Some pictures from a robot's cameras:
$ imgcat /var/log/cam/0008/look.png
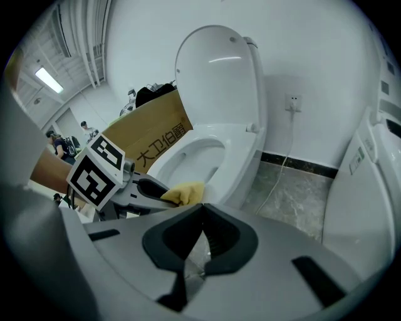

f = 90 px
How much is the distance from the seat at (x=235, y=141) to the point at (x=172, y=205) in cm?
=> 25.5
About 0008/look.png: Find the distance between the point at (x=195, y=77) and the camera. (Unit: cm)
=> 31.2
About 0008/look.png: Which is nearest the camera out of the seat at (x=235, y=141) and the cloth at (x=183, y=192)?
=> cloth
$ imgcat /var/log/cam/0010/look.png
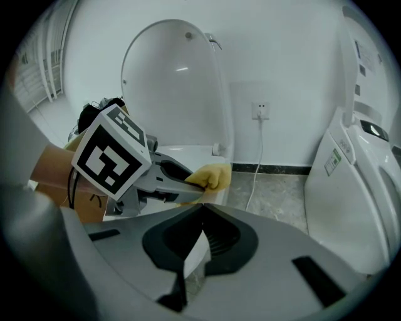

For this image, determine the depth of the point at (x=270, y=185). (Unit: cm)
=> 52.9
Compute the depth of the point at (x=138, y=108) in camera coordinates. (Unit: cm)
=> 27.4
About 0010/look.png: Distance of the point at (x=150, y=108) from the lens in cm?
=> 26.2
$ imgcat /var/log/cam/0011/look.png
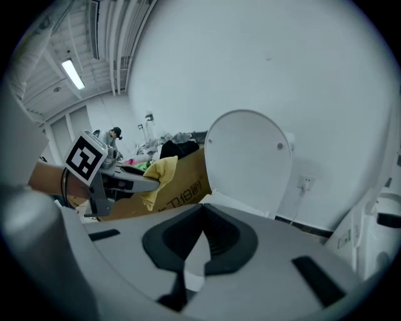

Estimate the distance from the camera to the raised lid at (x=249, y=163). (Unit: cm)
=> 31.4
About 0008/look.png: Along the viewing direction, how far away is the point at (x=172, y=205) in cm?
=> 16.8
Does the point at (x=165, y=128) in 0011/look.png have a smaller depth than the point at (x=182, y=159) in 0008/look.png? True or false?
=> False
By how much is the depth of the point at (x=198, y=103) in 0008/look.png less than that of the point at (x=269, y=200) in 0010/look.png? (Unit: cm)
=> 8.3
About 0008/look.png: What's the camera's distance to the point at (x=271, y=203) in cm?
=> 43.9
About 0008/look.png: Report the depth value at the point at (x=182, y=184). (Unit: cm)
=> 18.9
